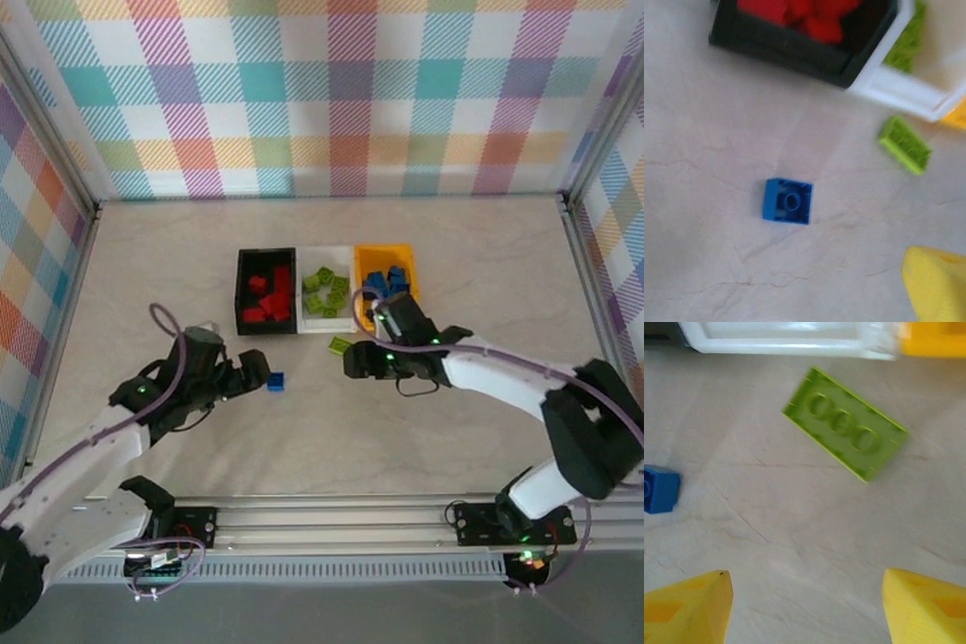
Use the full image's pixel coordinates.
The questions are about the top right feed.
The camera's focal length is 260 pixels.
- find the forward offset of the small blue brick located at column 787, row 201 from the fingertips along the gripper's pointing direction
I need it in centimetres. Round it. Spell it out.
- ten centimetres
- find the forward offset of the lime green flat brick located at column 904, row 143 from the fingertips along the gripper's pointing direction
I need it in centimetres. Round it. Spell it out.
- eighteen centimetres
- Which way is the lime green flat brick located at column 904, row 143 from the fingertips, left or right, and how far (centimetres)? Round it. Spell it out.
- fourteen centimetres to the right
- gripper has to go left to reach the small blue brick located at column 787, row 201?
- no
